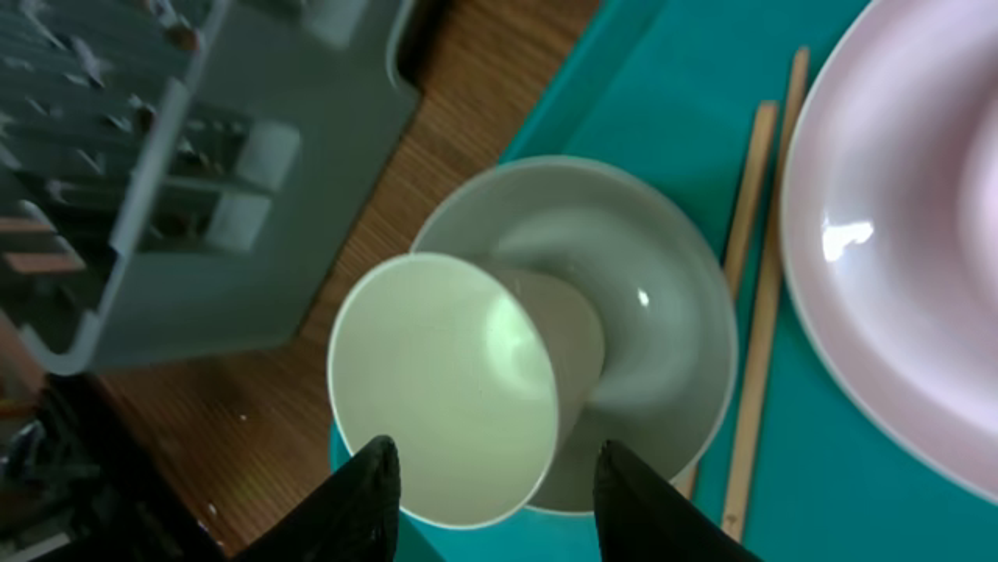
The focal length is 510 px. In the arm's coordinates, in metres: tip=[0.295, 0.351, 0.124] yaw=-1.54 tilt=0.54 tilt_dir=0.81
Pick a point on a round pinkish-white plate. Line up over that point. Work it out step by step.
Round pinkish-white plate: at (892, 169)
Going straight down, the gripper lands at: (557, 402)
Error right in the picture ≈ 0.090 m
Error up in the picture ≈ 0.067 m
Picture right, in the arm's axes = (cos(yaw), sin(yaw)) = (cos(-1.54), sin(-1.54)) = (0.031, -1.000)
Picture up, in the arm's axes = (-sin(yaw), cos(yaw)) = (1.000, 0.031)
Move = error right · picture right + error up · picture up = 0.090 · (0.031, -1.000) + 0.067 · (1.000, 0.031) = (0.070, -0.088) m
Goal = tip + move = (0.295, 0.351) + (0.070, -0.088) = (0.365, 0.263) m
Length of the move = √(0.070² + (-0.088)²) = 0.112 m
Lined up to begin with (within 0.02 m)? 0.112 ≥ 0.02, so no
